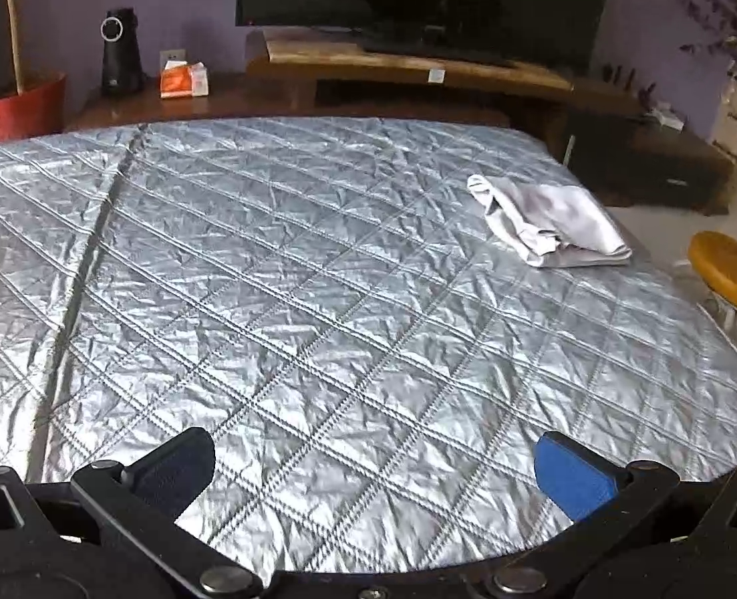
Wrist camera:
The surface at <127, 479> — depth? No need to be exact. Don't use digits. eight centimetres
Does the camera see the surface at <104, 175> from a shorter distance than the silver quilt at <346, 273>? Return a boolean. false
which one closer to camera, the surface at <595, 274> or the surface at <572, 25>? the surface at <595, 274>
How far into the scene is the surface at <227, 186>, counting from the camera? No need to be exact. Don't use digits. fifty centimetres
